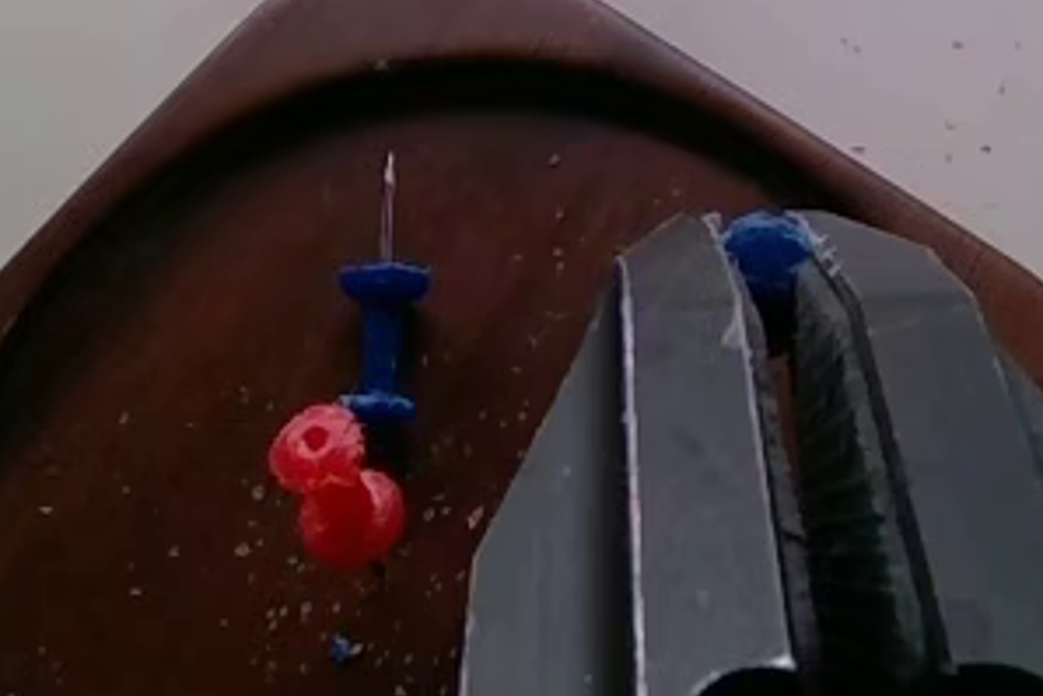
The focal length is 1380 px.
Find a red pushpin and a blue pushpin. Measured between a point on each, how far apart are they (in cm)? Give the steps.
Red pushpin: pixel (355, 512), depth ≈ 11.1 cm
Blue pushpin: pixel (386, 285), depth ≈ 12.6 cm
Offset in the image plane ≈ 1.7 cm
Depth offset = 12.6 - 11.1 = 1.5 cm
Straight-line distance = √(offset in the image plane² + depth offset²) = √(1.7² + 1.5²) = 2.3 cm
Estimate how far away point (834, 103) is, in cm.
14.6
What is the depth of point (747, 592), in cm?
6.1
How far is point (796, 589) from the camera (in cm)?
6.3
